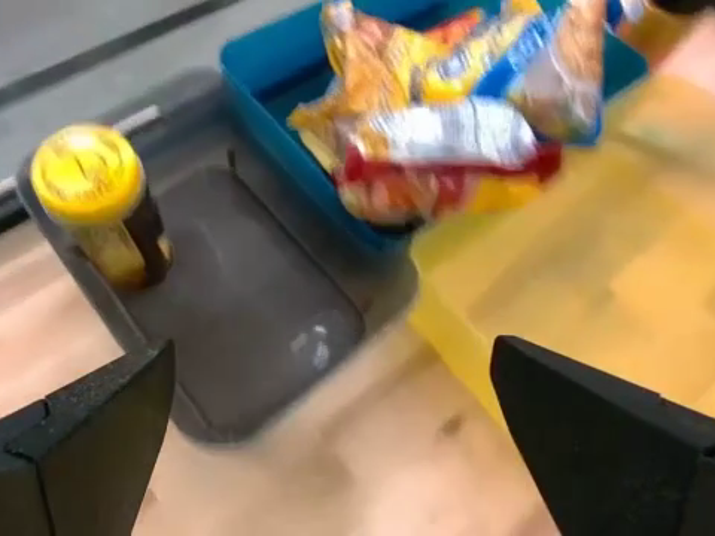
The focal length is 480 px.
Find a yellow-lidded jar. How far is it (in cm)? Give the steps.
Position in the image: (88, 180)
Edge pixels: (67, 227), (147, 187)
Size in the image = √((147 - 67)² + (227 - 187)²) = 89 px
True size ≈ 4.1 cm
Distance = focal length · true size / size in the image = 480 · 4.1 / 89 = 22.1 cm
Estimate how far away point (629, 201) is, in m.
0.367
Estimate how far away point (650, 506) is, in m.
0.065
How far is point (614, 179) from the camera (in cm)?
37.4
